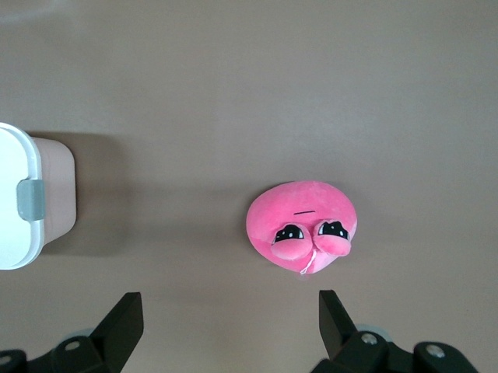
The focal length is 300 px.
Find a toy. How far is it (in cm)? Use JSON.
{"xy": [301, 225], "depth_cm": 45.1}
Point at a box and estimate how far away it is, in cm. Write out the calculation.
Position in the image: (31, 199)
Edge pixels: (38, 138), (38, 256)
Apparent span = 256 - 138 = 118 px
True span: about 20.2 cm
Distance = focal length * true span / apparent span = 300 * 20.2 / 118 = 51.4 cm
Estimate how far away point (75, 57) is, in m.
0.592
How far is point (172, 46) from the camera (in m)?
0.579
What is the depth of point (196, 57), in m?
0.579
